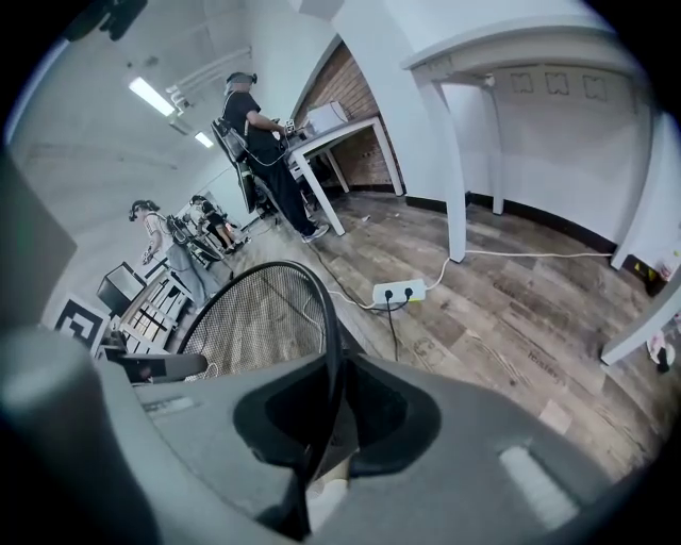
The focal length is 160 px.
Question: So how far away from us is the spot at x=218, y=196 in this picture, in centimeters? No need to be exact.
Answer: 394

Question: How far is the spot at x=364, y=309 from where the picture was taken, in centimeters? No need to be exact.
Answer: 71

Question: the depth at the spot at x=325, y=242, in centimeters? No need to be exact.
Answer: 138

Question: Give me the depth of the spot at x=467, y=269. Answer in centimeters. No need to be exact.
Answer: 59

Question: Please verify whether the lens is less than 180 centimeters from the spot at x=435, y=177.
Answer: Yes

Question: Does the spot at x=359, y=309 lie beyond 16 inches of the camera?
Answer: Yes

